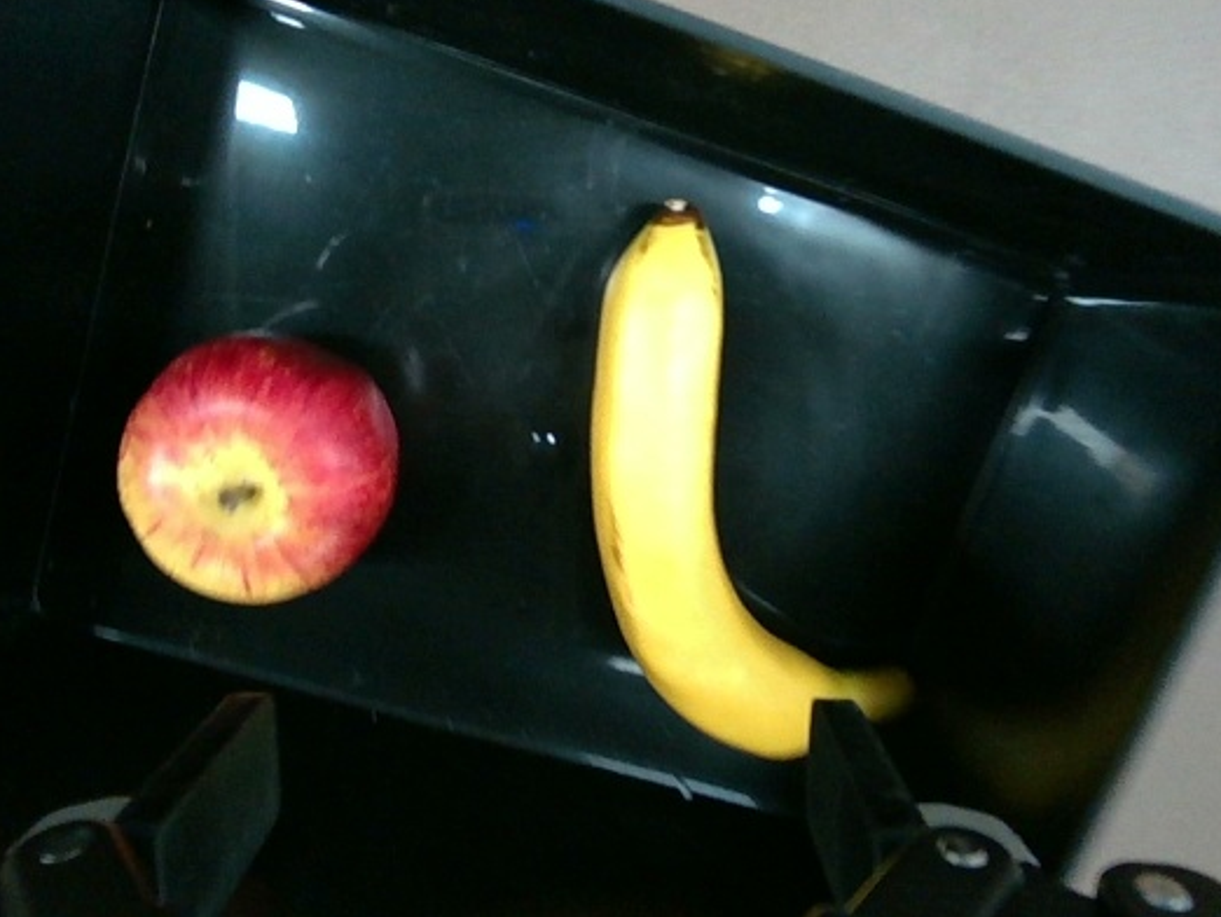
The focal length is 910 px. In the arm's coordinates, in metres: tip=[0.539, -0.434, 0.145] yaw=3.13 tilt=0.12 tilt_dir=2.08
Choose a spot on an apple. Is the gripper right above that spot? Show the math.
Apple: at (258, 469)
Going straight down, the gripper lands at: (541, 505)
Error right in the picture ≈ -0.072 m
Error up in the picture ≈ 0.033 m
Picture right, in the arm's axes = (cos(yaw), sin(yaw)) = (cos(3.13), sin(3.13)) = (-1.000, 0.012)
Picture up, in the arm's axes = (-sin(yaw), cos(yaw)) = (-0.012, -1.000)
Move = error right × picture right + error up × picture up = -0.072 × (-1.000, 0.012) + 0.033 × (-0.012, -1.000) = (0.072, -0.034) m
Target = tip + move = (0.539, -0.434) + (0.072, -0.034) = (0.611, -0.468) m
Length of the move = √(0.072² + (-0.034)²) = 0.080 m
Lined up (within 0.02 m)? 0.080 ≥ 0.02, so no
